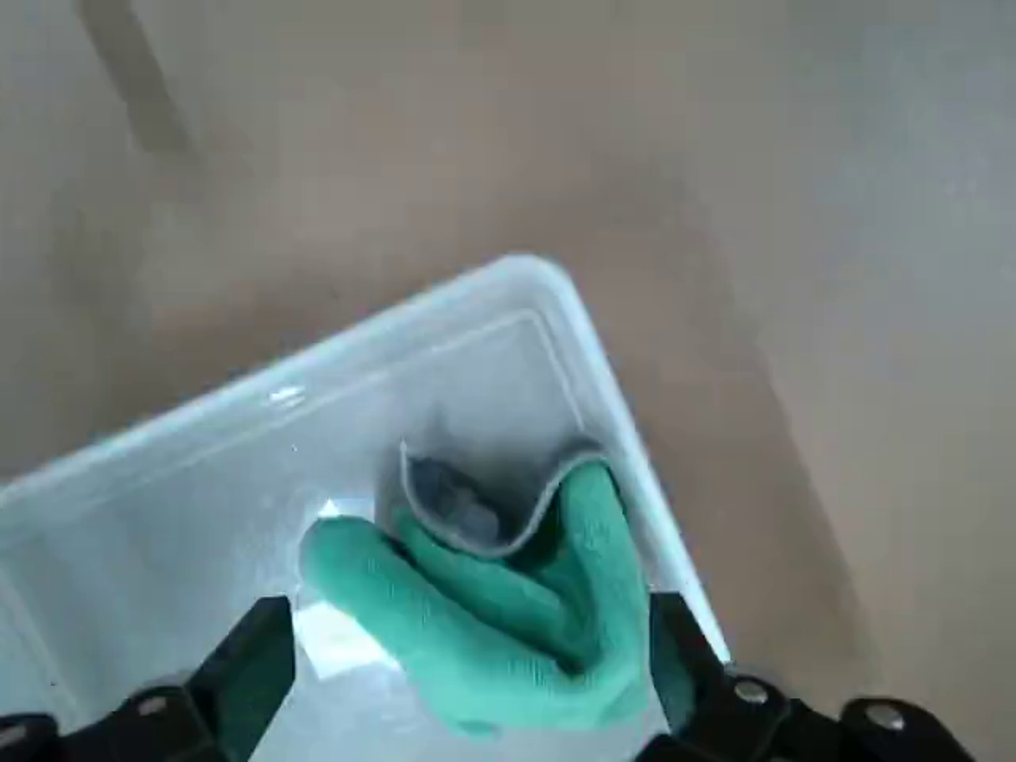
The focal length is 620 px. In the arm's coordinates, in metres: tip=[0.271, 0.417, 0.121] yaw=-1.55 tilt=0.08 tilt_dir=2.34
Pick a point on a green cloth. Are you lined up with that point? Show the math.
Green cloth: at (531, 638)
Going straight down, the gripper lands at: (506, 466)
Gap right in the image ~ 0.012 m
Gap up in the image ~ -0.039 m
Image right, in the arm's axes = (cos(yaw), sin(yaw)) = (cos(-1.55), sin(-1.55)) = (0.021, -1.000)
Image up, in the arm's axes = (-sin(yaw), cos(yaw)) = (1.000, 0.021)
Move = gap right * image right + gap up * image up = 0.012 * (0.021, -1.000) + (-0.039) * (1.000, 0.021) = (-0.039, -0.013) m
Goal = tip + move = (0.271, 0.417) + (-0.039, -0.013) = (0.232, 0.404) m
Length of the move = sqrt((-0.039)**2 + (-0.013)**2) = 0.041 m
Lined up (within 0.02 m)? 0.041 >= 0.02, so no
